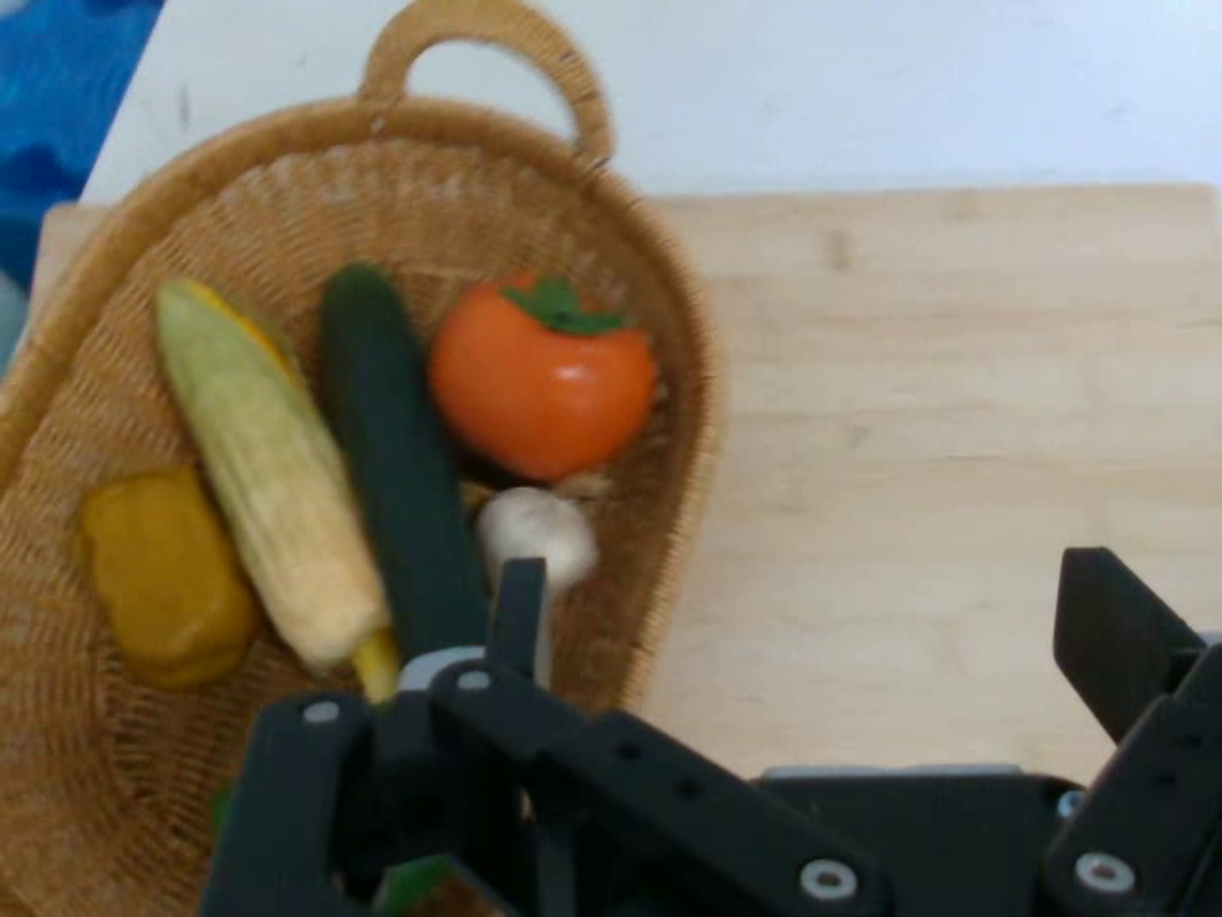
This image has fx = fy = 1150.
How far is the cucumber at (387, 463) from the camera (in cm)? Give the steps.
Real size ≈ 3.9 cm
Edges: (350, 475), (449, 445)
Apparent size = √((449 − 350)² + (475 − 445)²) = 103 px
Depth = focal length × real size ÷ apparent size = 1150 × 3.9 ÷ 103 = 43.5 cm
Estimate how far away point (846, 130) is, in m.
0.592
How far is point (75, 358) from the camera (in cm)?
46.3
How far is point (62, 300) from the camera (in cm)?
44.8
